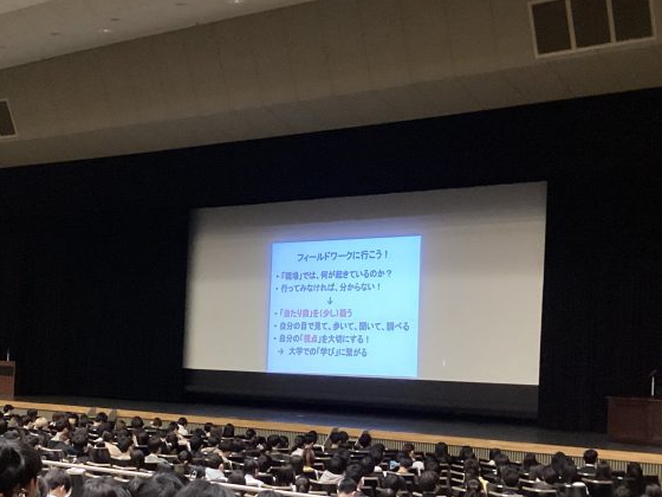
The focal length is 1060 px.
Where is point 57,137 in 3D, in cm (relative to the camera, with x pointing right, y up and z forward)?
(-470, 190, 1802)

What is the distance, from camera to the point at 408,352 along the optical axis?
17.7 m

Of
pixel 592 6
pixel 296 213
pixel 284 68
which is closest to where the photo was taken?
pixel 592 6

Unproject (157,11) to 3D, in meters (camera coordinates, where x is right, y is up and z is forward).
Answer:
(-2.26, 3.07, 13.86)

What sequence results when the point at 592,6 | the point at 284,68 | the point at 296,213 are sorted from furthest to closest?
the point at 296,213 > the point at 284,68 > the point at 592,6

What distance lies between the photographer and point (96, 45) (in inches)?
615

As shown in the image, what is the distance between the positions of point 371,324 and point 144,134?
501 centimetres

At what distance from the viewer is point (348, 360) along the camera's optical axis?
1827cm

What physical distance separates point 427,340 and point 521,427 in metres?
2.15

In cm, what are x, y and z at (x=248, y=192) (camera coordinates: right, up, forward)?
(-147, 100, 1890)

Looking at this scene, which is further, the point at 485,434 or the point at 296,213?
the point at 296,213

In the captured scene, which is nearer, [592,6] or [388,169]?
[592,6]

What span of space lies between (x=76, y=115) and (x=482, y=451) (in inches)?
341

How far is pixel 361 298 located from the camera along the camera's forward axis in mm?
18467

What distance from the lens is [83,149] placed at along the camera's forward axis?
19.0 m

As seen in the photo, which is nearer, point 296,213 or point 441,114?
point 441,114

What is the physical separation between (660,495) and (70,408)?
12.3 meters

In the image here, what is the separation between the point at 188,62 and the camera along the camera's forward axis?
638 inches

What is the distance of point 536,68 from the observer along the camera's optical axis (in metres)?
13.6

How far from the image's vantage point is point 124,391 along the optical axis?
22127 millimetres

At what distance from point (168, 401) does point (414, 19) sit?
10.3 m

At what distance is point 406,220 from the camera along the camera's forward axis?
18253 mm

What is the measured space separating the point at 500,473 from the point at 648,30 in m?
5.86
